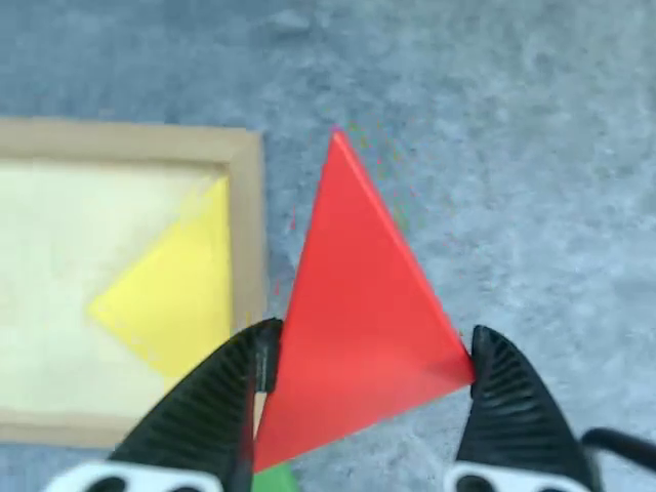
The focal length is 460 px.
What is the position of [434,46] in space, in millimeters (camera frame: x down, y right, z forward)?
(-59, 28, 136)

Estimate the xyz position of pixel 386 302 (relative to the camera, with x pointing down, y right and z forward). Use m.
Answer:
(0.013, 0.011, 0.106)

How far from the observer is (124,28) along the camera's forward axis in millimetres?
137

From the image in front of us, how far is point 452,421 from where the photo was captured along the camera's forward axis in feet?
0.57

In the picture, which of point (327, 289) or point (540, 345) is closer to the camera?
point (327, 289)

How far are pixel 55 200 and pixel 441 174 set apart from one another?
4.92 inches

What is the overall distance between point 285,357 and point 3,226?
0.369 feet

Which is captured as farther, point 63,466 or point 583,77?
point 63,466

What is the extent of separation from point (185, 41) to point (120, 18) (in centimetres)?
2.0

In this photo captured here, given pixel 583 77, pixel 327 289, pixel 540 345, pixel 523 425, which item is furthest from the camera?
pixel 540 345

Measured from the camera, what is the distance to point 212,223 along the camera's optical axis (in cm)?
14.4

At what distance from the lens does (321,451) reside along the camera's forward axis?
18.2 centimetres

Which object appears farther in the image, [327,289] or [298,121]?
[298,121]

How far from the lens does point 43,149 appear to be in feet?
0.46

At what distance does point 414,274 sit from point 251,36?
8.7 centimetres

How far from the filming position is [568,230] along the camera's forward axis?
151 mm

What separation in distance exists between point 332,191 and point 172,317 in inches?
3.34

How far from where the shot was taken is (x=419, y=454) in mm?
180

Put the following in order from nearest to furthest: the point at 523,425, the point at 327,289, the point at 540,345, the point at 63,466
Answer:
the point at 523,425 → the point at 327,289 → the point at 540,345 → the point at 63,466

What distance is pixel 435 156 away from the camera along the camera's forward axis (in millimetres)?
145

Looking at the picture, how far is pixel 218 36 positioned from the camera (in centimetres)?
13.7

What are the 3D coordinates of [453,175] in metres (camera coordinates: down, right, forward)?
(-0.022, 0.036, 0.147)
